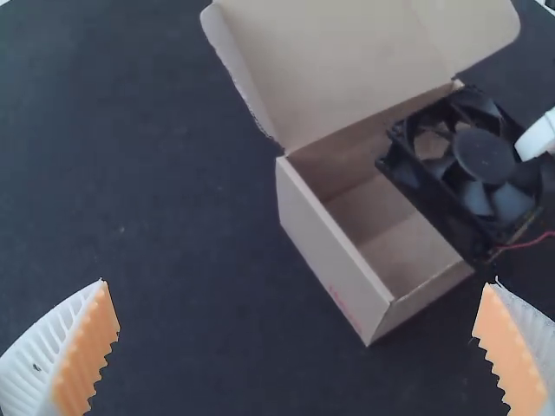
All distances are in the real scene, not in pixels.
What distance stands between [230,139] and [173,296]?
0.531 ft

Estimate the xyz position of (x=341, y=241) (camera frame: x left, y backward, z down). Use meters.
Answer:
(-0.026, -0.290, 0.015)

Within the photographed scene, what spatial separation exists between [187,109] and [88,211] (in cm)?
14.5

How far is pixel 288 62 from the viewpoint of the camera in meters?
0.304

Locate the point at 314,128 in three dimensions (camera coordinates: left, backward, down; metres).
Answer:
(-0.010, -0.312, -0.058)

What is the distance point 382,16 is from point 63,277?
13.44 inches

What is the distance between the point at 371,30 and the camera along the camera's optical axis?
33.6 cm

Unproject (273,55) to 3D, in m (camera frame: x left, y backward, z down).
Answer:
(0.017, -0.300, -0.106)

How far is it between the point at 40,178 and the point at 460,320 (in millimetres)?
412

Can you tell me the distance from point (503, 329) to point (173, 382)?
278 mm

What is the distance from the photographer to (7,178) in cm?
41.5

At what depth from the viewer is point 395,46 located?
0.345 metres

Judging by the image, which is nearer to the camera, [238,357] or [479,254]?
[479,254]

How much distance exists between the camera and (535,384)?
8.5cm

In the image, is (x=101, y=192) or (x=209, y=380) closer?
(x=209, y=380)

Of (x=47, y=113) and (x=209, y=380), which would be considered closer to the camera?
(x=209, y=380)

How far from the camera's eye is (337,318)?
35.5 cm

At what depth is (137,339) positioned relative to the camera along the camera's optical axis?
1.115 feet

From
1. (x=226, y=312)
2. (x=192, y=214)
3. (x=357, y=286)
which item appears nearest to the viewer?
(x=357, y=286)

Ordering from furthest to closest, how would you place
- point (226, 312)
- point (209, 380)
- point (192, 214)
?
1. point (192, 214)
2. point (226, 312)
3. point (209, 380)

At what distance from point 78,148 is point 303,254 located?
0.834 ft

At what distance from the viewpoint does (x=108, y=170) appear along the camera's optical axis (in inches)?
16.60

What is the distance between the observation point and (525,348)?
9.3 centimetres
